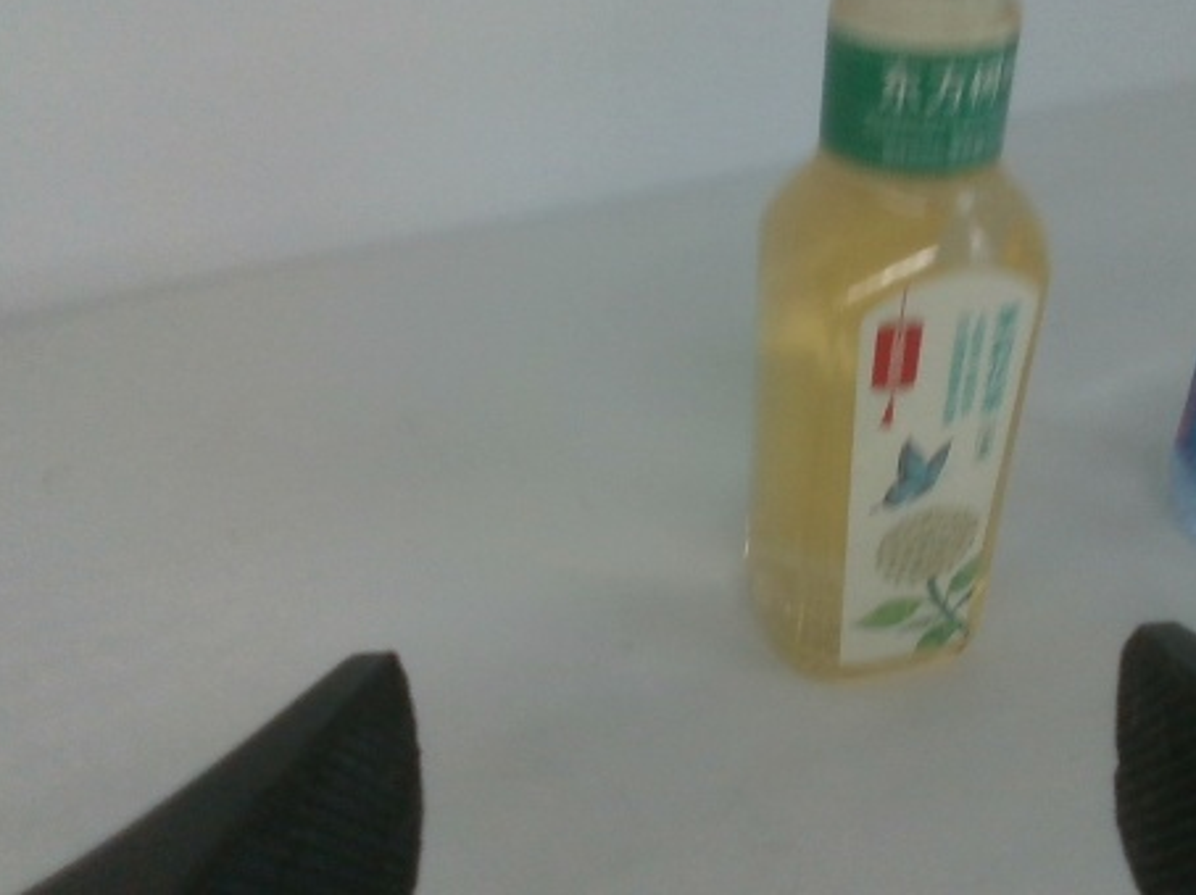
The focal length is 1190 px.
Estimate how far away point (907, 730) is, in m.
0.324
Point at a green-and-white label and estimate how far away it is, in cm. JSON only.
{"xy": [915, 101], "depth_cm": 23.4}
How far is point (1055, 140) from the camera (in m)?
0.705
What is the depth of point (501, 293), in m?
0.532
